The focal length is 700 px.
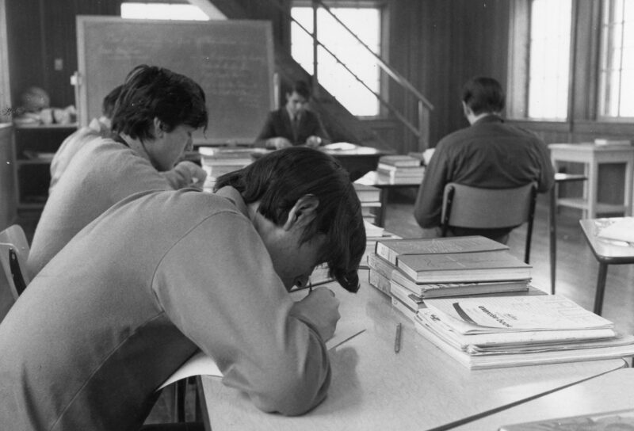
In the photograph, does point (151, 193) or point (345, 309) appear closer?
point (151, 193)

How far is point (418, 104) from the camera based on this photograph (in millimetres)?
8312

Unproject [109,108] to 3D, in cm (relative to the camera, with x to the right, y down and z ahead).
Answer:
(-89, -46, 303)

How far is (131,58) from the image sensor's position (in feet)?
18.4

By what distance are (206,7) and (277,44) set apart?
871 mm

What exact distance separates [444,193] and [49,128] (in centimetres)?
513

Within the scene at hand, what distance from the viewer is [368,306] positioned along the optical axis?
4.42 ft

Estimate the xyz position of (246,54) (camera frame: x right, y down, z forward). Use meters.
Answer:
(-0.59, -1.35, 5.89)

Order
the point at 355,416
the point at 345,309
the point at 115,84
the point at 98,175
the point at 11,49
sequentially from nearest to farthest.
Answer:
the point at 355,416 < the point at 345,309 < the point at 98,175 < the point at 115,84 < the point at 11,49

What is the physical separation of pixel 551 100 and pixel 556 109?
141mm

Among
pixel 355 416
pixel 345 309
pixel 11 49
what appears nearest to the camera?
pixel 355 416

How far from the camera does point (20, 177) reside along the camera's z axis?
7.04m

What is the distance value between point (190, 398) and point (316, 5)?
5395 millimetres

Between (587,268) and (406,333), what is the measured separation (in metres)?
3.76

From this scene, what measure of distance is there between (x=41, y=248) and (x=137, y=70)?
0.64 meters

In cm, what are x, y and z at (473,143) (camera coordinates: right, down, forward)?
(68, -32, 307)

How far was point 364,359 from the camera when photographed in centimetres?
104

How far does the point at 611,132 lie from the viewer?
6.19 m

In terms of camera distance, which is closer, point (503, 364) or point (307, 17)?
point (503, 364)

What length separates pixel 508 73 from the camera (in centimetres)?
781

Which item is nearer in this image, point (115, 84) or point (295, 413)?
point (295, 413)

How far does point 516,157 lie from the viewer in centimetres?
310

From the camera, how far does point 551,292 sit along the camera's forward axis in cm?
374
